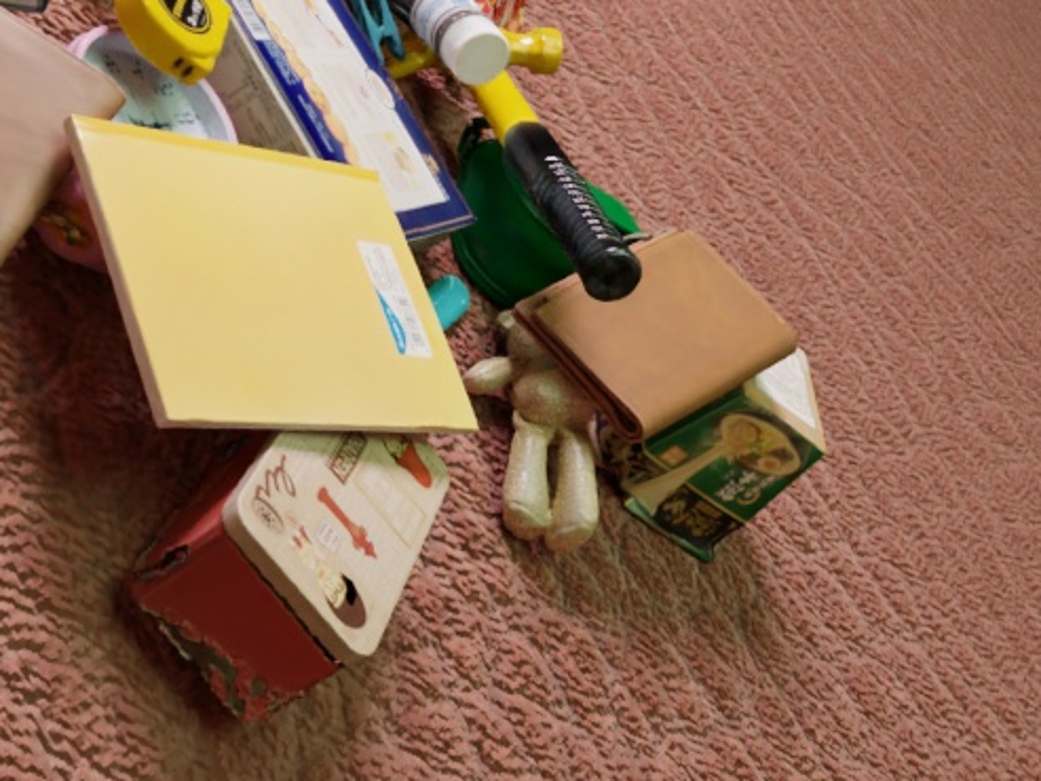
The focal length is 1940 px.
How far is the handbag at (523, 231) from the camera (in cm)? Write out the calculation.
Edge pixels: (461, 135), (641, 238)
Real span ~ 12.7 cm
Span in the image = sqrt((641 - 461)**2 + (238 - 135)**2) = 207 px
Distance = focal length * real span / span in the image = 1940 * 12.7 / 207 = 119.0 cm
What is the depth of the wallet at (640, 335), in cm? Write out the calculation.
Edge pixels: (514, 309), (796, 346)
Real span ~ 15.9 cm
Span in the image = sqrt((796 - 514)**2 + (346 - 309)**2) = 284 px
Distance = focal length * real span / span in the image = 1940 * 15.9 / 284 = 108.6 cm
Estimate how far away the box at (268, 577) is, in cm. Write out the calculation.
Edge pixels: (194, 669), (425, 438)
Real span ~ 14.3 cm
Span in the image = sqrt((425 - 194)**2 + (669 - 438)**2) = 327 px
Distance = focal length * real span / span in the image = 1940 * 14.3 / 327 = 84.8 cm
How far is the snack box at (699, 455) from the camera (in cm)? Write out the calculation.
Edge pixels: (603, 475), (813, 383)
Real span ~ 13.7 cm
Span in the image = sqrt((813 - 603)**2 + (475 - 383)**2) = 229 px
Distance = focal length * real span / span in the image = 1940 * 13.7 / 229 = 116.1 cm
